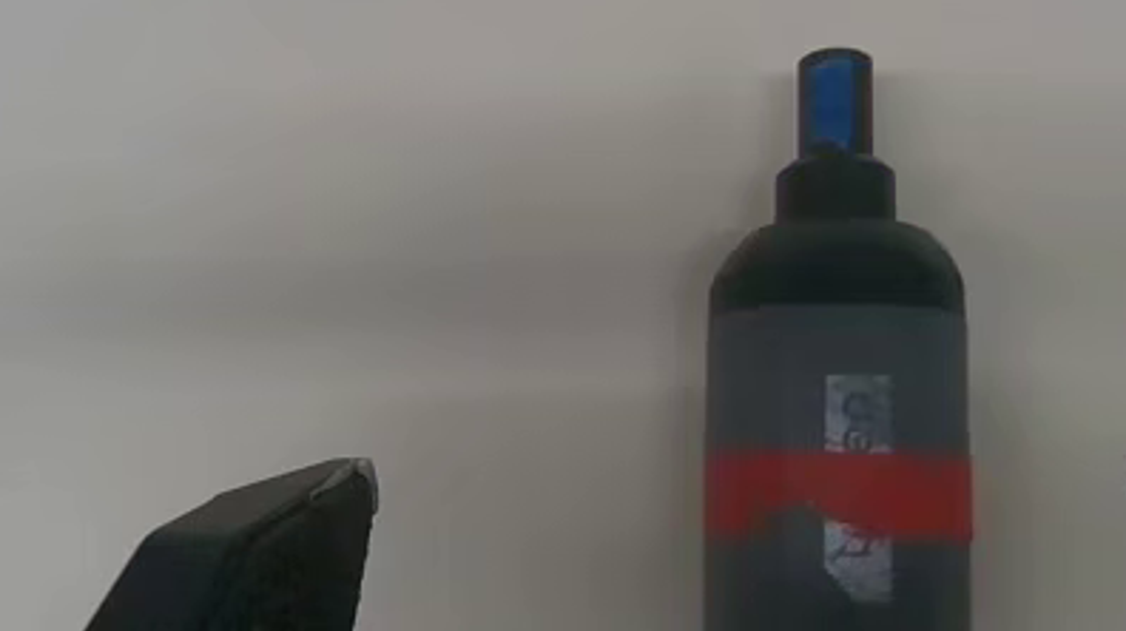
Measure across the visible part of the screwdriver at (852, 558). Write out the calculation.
Physical span ≈ 3.2 cm
Endpoints: (703, 558), (971, 558)
Span in pixels = 971 − 703 = 268 px
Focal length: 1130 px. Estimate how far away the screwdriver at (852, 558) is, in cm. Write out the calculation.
Distance = focal length × physical span ÷ span in pixels = 1130 × 3.2 ÷ 268 = 13.5 cm
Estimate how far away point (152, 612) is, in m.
0.068
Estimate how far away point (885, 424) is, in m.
0.130
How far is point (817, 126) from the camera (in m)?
0.145
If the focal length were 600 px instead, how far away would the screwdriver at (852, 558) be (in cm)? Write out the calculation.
Distance = focal length × physical span ÷ span in pixels = 600 × 3.2 ÷ 268 = 7.2 cm
